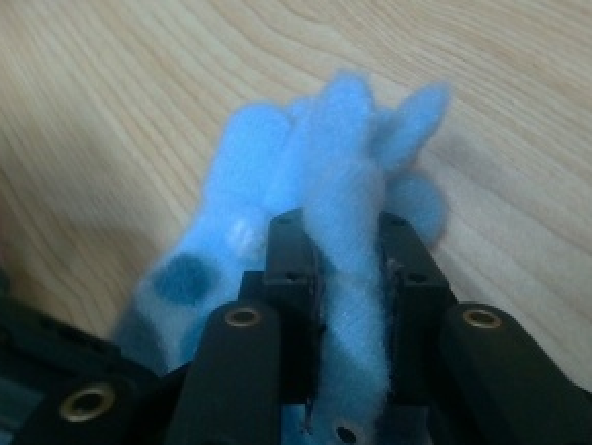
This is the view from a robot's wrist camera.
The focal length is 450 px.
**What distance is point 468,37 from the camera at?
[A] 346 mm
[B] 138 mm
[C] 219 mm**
B

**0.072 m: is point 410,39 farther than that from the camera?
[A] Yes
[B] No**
A

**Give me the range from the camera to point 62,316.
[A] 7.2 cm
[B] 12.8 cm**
B

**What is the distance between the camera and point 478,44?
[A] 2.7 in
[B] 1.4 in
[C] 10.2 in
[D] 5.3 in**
D

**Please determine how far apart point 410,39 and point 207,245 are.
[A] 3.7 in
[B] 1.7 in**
A

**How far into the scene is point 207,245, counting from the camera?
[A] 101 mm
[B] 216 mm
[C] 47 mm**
A

